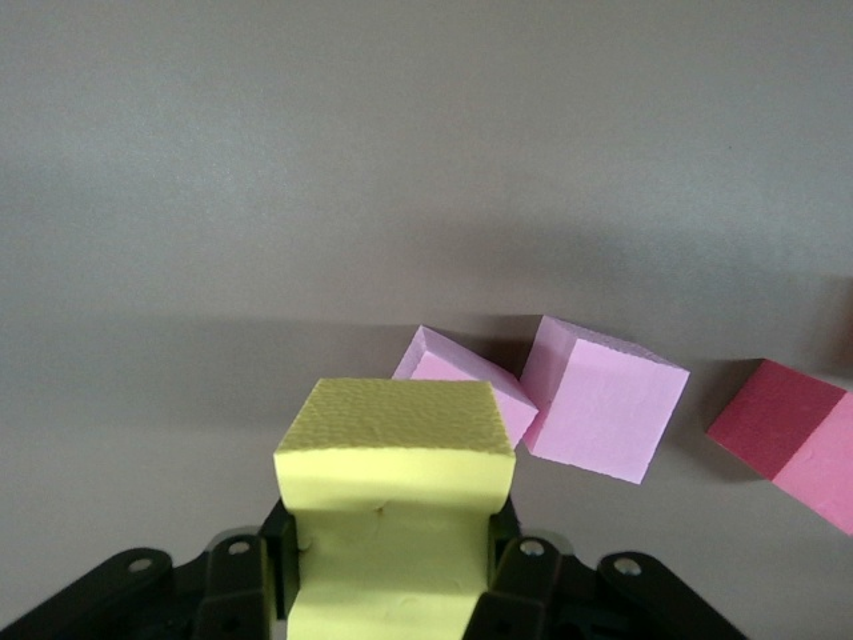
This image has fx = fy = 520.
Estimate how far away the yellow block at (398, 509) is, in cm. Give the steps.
Actual span ≈ 5.4 cm
Opposite edges: (289, 509), (497, 509)
Span in the image = 497 − 289 = 208 px
Distance from the camera = focal length × actual span / span in the image = 520 × 5.4 / 208 = 13.5 cm
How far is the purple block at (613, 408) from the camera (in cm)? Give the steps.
Actual span ≈ 7.7 cm
Opposite edges: (522, 379), (664, 425)
Span in the image = √((664 − 522)² + (425 − 379)²) = 149 px
Distance from the camera = focal length × actual span / span in the image = 520 × 7.7 / 149 = 26.9 cm
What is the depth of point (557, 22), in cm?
26.8
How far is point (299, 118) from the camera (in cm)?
27.1
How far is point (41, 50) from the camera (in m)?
0.258
